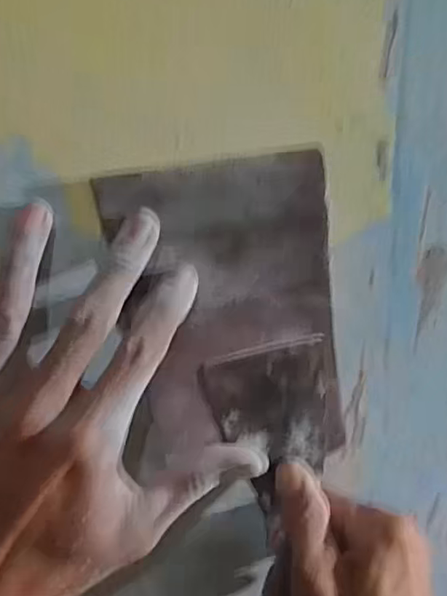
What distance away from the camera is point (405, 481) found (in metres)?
0.337

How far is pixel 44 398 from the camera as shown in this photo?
0.235 m

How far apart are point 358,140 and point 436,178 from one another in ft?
0.143

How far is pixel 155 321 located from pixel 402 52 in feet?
0.511

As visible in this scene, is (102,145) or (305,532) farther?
(305,532)

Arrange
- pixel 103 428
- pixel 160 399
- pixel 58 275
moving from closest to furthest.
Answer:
pixel 103 428, pixel 58 275, pixel 160 399

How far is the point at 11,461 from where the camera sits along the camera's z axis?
0.232 m

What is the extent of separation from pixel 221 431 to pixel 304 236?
110 mm

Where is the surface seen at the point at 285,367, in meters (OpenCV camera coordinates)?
(0.032, 0.035, 0.296)

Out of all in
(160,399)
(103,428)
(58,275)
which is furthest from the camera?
(160,399)

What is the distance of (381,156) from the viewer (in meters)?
0.266

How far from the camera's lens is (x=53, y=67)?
238mm

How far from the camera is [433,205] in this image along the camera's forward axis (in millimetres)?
278

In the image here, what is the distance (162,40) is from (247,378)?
0.523ft

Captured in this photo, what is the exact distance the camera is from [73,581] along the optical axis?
0.794 ft

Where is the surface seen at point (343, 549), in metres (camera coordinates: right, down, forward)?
(0.059, 0.123, 0.281)

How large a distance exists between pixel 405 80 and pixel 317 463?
0.193m

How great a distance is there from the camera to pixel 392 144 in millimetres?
264

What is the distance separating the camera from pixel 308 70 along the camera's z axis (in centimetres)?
24.7

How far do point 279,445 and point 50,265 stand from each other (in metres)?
0.148

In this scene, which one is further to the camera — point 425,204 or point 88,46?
point 425,204

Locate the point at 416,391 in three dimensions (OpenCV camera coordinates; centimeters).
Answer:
(10.5, 5.1, 31.5)

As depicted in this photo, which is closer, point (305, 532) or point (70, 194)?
point (70, 194)
